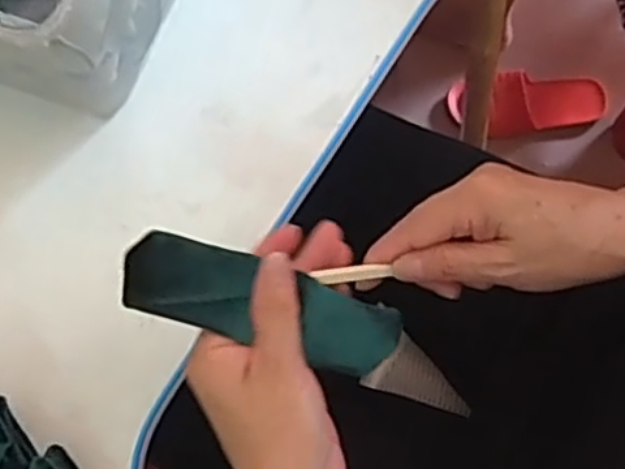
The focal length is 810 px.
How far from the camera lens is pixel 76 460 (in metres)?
0.479

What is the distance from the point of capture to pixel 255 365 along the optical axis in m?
0.373

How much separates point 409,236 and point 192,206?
0.540ft

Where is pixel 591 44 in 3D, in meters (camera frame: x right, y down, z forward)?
(0.420, -0.283, 1.201)

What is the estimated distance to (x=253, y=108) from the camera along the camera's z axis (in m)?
0.535

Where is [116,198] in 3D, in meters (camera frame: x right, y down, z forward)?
(-0.121, -0.021, 0.520)

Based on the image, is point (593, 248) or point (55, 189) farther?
point (55, 189)

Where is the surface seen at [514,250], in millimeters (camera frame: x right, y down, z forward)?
(98, 8, 385)

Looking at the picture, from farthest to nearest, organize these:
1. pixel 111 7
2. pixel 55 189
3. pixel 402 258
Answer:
1. pixel 55 189
2. pixel 111 7
3. pixel 402 258

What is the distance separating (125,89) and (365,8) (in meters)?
0.167

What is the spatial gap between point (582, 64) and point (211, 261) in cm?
97.5

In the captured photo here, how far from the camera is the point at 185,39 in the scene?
0.559 meters

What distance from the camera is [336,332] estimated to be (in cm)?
41.4

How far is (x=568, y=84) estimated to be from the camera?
1.211 metres

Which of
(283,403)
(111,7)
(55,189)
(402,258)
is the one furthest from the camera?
(55,189)

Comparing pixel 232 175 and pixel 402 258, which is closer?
pixel 402 258

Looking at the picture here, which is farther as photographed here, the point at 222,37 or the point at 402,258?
the point at 222,37

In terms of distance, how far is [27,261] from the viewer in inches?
20.19

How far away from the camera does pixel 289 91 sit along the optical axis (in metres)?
0.538

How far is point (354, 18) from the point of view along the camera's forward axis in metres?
0.552

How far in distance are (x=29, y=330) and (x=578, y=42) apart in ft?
3.188

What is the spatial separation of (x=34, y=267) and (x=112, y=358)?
0.242 feet

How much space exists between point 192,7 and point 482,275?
0.970 ft
